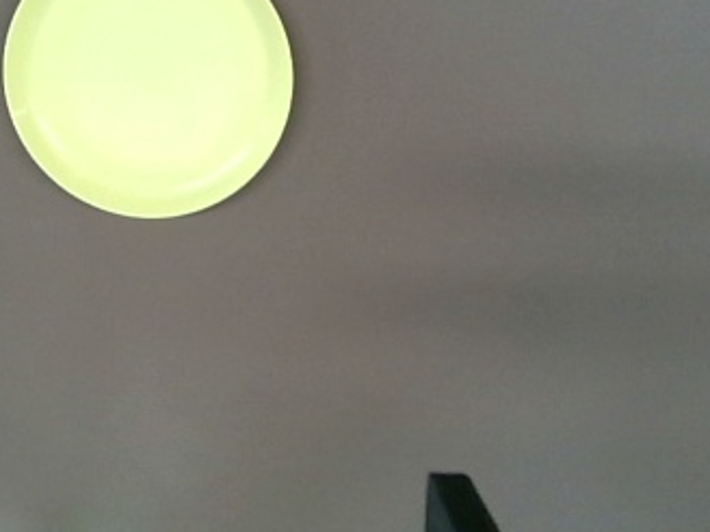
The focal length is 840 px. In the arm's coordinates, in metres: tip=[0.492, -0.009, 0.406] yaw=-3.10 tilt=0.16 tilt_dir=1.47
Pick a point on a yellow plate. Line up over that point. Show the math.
Yellow plate: at (148, 55)
Spot straight below the gripper: (234, 113)
Error right in the picture ≈ -0.055 m
Error up in the picture ≈ 0.039 m
Picture right, in the arm's axes = (cos(yaw), sin(yaw)) = (cos(-3.10), sin(-3.10)) = (-0.999, -0.042)
Picture up, in the arm's axes = (-sin(yaw), cos(yaw)) = (0.042, -0.999)
Move = error right × picture right + error up × picture up = -0.055 × (-0.999, -0.042) + 0.039 × (0.042, -0.999) = (0.057, -0.037) m
New position = tip + move = (0.492, -0.009) + (0.057, -0.037) = (0.549, -0.046) m
Distance to move = √(0.057² + (-0.037)²) = 0.068 m
Already lined up (within 0.02 m)? 0.068 ≥ 0.02, so no
